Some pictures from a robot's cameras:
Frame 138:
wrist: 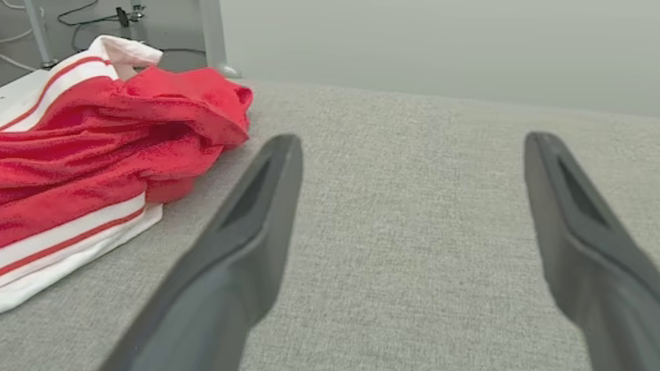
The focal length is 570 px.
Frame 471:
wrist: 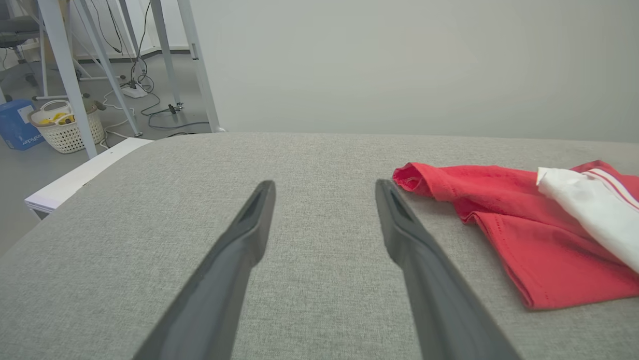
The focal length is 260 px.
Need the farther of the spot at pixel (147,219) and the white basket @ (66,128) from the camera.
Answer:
white basket @ (66,128)
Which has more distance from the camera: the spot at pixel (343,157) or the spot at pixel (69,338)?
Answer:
spot at pixel (343,157)
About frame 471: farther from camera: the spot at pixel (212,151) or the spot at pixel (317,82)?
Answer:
spot at pixel (317,82)
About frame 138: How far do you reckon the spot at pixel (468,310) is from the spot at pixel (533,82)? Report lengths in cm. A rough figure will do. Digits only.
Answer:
47
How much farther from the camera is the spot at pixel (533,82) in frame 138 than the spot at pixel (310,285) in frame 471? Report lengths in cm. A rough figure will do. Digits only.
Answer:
47
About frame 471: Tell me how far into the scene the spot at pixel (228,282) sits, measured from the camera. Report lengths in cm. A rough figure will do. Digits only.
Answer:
6
